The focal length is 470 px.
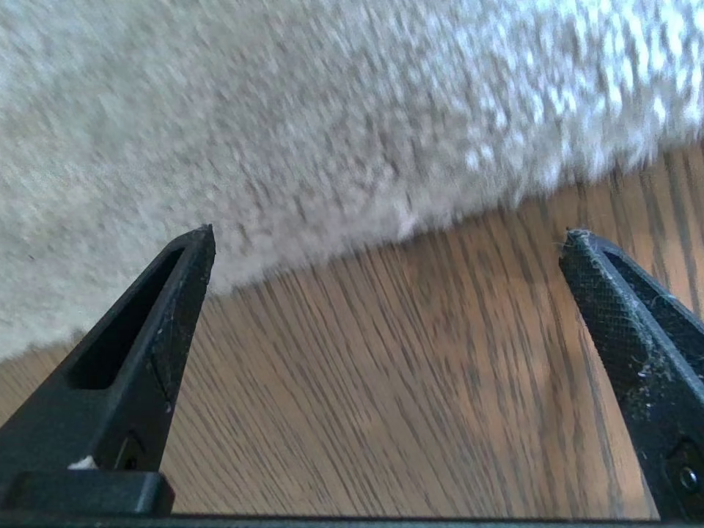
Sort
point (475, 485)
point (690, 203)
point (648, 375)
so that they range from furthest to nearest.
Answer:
point (475, 485) → point (690, 203) → point (648, 375)

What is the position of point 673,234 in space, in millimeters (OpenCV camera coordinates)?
(77, -7, 111)

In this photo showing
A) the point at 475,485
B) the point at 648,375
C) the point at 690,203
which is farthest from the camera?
the point at 475,485

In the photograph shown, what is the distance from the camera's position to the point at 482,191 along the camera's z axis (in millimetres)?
119

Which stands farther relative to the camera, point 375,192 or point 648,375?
point 375,192

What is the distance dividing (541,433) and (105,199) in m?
0.156

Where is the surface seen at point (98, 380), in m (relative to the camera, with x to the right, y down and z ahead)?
(-0.040, 0.018, 0.075)

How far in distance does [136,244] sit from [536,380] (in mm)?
134

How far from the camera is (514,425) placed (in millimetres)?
142

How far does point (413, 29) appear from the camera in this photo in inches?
4.26

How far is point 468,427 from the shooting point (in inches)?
5.79

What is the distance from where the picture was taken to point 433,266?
0.132 metres

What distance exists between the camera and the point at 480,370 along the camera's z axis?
0.457ft

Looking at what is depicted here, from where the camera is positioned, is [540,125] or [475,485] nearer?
[540,125]

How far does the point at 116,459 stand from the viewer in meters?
0.066

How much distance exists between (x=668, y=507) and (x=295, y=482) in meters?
0.134

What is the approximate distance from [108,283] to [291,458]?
9.3cm

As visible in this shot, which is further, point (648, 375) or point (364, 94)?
point (364, 94)

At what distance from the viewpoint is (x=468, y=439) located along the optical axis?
149 millimetres

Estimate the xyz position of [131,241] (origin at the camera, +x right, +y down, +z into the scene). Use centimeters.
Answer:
(-7.4, -0.8, 15.8)

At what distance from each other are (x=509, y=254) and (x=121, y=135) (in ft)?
0.394

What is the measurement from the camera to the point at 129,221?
0.156 m
